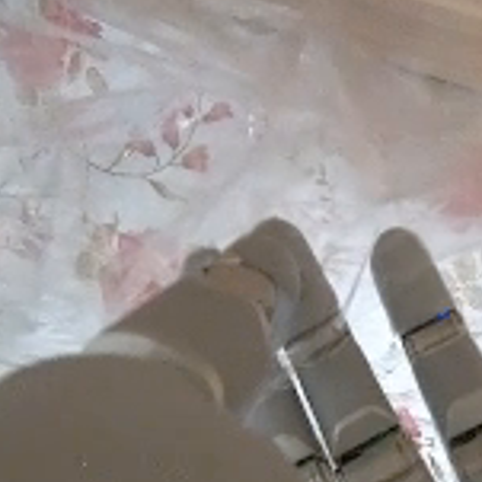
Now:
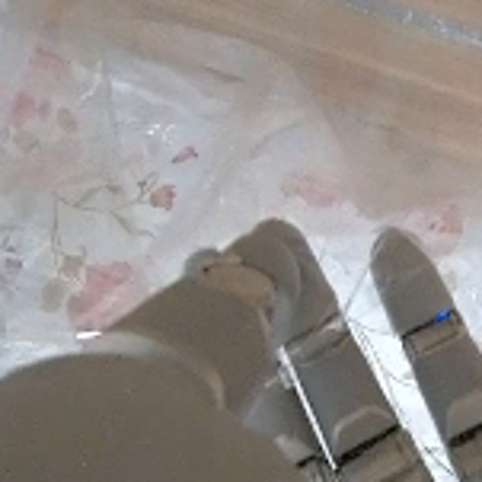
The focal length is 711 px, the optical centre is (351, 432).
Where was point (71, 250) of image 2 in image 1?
[103, 217]
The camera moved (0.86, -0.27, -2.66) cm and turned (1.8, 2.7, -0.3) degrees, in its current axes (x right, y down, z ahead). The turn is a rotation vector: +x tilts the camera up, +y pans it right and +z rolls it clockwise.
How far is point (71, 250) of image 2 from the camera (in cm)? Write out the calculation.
In image 1: (103, 217)
Lens distortion: small, but non-square pixels can throw off triangulation
Depth by eye ~ 62.4 cm
